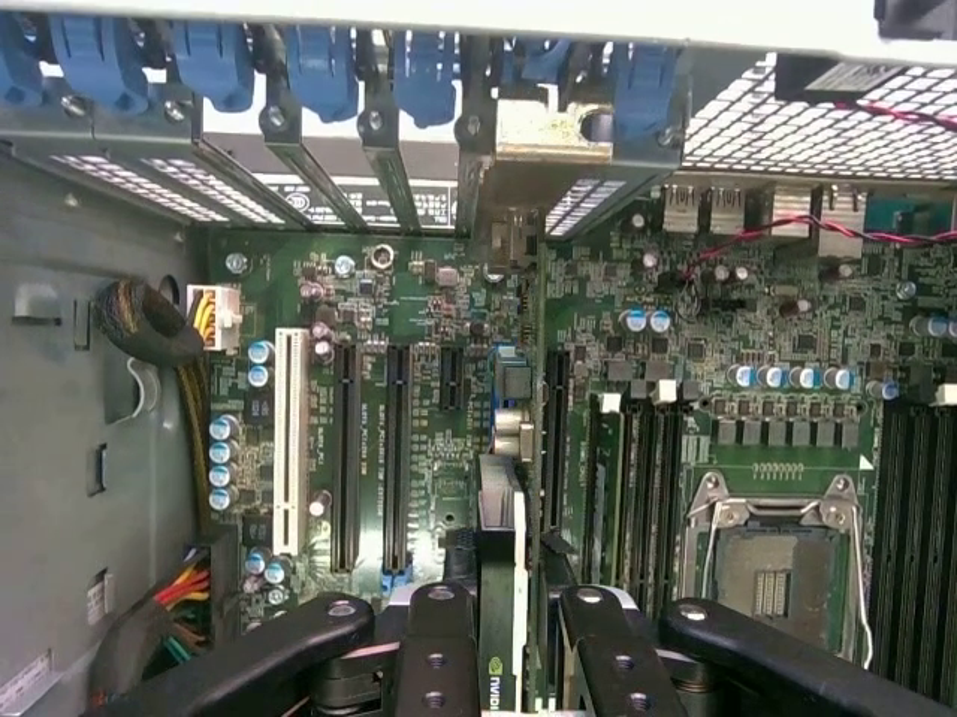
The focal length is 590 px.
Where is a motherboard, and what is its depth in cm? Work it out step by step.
Position in the image: (693, 436)
Endpoints: (211, 402), (886, 440)
Span in pixels = √((886 - 211)² + (440 - 402)²) = 676 px
True span ≈ 27.7 cm
Depth = focal length · true span / span in pixels = 590 · 27.7 / 676 = 24.2 cm
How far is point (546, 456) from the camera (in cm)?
23.6
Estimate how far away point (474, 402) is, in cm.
23.5
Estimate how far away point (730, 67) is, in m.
0.122
